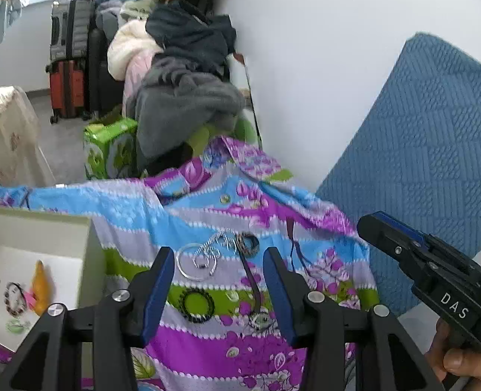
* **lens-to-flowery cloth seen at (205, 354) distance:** 9.5 inches
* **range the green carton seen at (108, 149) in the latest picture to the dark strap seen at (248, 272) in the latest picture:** 22.7 inches
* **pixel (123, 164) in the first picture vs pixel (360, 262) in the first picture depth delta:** 14.1 inches
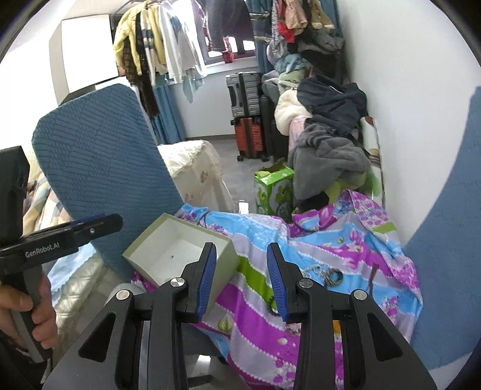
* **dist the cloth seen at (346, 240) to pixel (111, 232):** 23.3 inches
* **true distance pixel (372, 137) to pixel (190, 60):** 54.5 inches
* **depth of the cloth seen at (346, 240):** 19.8 inches
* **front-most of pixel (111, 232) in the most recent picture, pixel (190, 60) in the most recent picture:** Pixel (111, 232) in the most recent picture
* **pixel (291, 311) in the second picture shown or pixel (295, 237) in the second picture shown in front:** Pixel (291, 311) in the second picture shown
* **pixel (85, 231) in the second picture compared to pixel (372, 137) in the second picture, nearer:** Pixel (85, 231) in the second picture
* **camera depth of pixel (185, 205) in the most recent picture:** 25.9 inches
